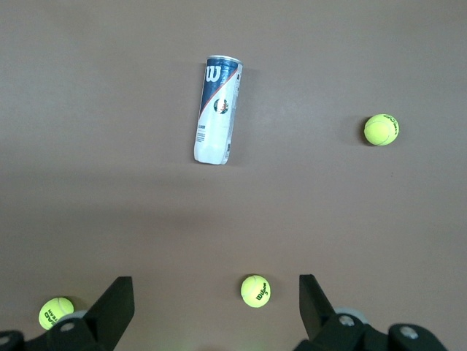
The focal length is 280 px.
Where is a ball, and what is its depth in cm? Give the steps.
Position in the image: (381, 127)
Endpoints: (364, 129), (398, 129)
Size in pixels = 398 − 364 = 34 px
Physical size ≈ 6.7 cm
Distance from the camera = focal length × physical size / size in pixels = 280 × 6.7 / 34 = 55.2 cm
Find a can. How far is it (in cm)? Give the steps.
Position in the image: (221, 87)
Endpoints: (209, 163), (225, 56)
Size in pixels = √((225 − 209)² + (163 − 56)²) = 108 px
Physical size ≈ 20.7 cm
Distance from the camera = focal length × physical size / size in pixels = 280 × 20.7 / 108 = 53.7 cm
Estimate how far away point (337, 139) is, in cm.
63.3
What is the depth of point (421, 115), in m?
0.629
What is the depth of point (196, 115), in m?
0.621
